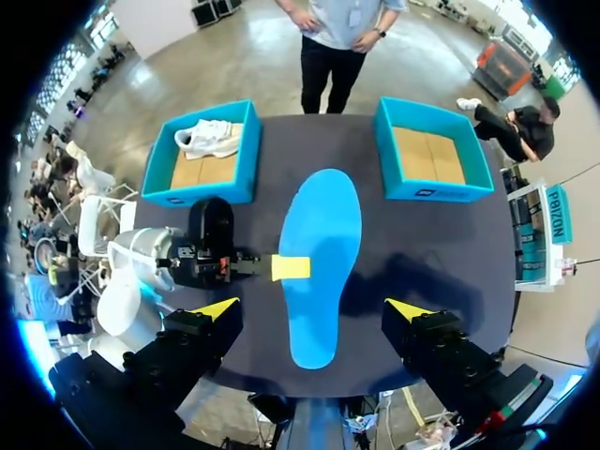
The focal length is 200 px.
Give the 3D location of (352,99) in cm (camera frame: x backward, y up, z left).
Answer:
(-152.8, 122.2, -36.2)

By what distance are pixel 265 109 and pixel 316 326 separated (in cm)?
187.6

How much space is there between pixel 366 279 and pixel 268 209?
0.351 metres

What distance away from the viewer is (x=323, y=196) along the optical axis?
21.7cm

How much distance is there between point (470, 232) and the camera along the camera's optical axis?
0.546 m

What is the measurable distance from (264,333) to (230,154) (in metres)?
0.588

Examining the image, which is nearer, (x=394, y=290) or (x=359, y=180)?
(x=394, y=290)

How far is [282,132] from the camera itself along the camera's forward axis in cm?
62.0

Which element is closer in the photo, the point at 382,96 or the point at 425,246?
the point at 425,246

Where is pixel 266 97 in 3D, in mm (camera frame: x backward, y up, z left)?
(-1576, 1296, 455)

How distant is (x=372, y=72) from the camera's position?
161.2 cm

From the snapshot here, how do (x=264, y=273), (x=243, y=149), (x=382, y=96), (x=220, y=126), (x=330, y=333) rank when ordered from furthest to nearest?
(x=382, y=96) → (x=220, y=126) → (x=243, y=149) → (x=330, y=333) → (x=264, y=273)

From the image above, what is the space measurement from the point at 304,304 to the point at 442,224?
22.38 inches

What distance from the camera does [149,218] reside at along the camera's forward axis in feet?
1.931

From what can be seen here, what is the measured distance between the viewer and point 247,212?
57.8cm

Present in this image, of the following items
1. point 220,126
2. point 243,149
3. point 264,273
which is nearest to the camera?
point 264,273

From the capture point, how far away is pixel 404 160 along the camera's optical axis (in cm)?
58.6

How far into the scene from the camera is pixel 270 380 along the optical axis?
48.9 cm

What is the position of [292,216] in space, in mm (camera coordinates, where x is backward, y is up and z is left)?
(-220, 16, 24)

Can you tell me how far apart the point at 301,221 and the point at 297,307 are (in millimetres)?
96

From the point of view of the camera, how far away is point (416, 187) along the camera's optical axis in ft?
1.515

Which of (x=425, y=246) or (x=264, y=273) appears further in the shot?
(x=425, y=246)

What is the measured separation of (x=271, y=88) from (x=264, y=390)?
7.509 feet
